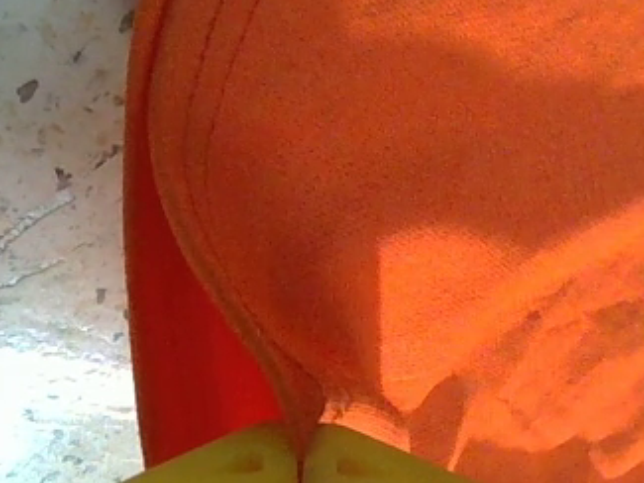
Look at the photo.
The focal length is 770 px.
[INFO] the spot at pixel 236,74 or the orange t-shirt @ 547,107 farther away: orange t-shirt @ 547,107
[INFO] the spot at pixel 537,153 or the spot at pixel 46,289 farther away: spot at pixel 537,153
[INFO] the spot at pixel 224,337 or the spot at pixel 488,101 farther away: spot at pixel 488,101
[INFO] the spot at pixel 466,193 or the spot at pixel 187,96 farther away: spot at pixel 466,193
[INFO] the spot at pixel 46,289–the orange t-shirt @ 547,107 distance (m): 0.12
[INFO] estimated 3D distance, the spot at pixel 537,153 to the spot at pixel 224,337 (m): 0.09
